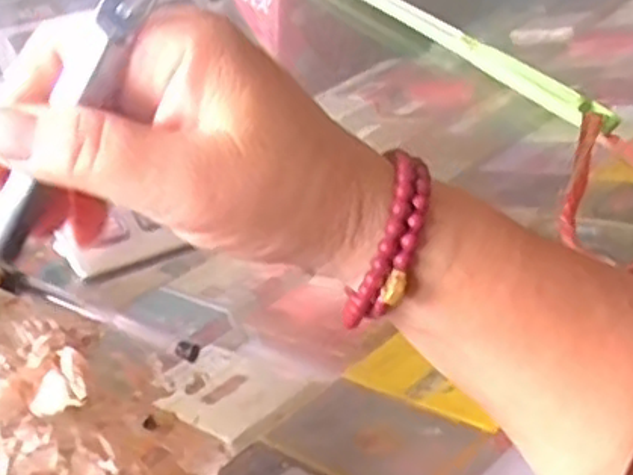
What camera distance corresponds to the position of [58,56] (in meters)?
0.25

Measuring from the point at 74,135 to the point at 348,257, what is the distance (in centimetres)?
8.9

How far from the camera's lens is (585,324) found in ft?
0.89

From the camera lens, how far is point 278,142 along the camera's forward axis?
0.24 m

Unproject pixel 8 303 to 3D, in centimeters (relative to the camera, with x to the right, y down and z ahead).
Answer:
(-13.0, 2.8, 36.3)

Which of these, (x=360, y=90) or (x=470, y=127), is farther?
(x=360, y=90)

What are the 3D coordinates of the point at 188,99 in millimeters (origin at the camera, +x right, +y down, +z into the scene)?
(-38, -41, 247)

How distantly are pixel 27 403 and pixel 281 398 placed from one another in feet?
0.46

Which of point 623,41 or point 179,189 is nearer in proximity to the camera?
point 179,189

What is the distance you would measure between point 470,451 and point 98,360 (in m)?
0.16

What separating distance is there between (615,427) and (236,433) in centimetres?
19.9

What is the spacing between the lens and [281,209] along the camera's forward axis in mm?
246

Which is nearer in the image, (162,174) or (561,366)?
(162,174)

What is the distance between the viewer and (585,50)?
85.2 centimetres

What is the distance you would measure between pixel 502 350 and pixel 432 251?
0.134 ft

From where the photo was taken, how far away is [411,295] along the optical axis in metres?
0.27

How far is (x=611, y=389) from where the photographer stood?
268 mm

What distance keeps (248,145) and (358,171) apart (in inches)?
1.60

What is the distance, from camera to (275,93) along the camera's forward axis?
0.819ft

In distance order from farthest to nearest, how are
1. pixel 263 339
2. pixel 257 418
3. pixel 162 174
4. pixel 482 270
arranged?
pixel 263 339 → pixel 257 418 → pixel 482 270 → pixel 162 174

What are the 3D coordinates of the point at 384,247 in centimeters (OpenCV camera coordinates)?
(2.1, 0.3, 25.9)

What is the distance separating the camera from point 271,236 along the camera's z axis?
0.813 feet

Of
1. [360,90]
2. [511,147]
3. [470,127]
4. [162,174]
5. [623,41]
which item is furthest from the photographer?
[360,90]
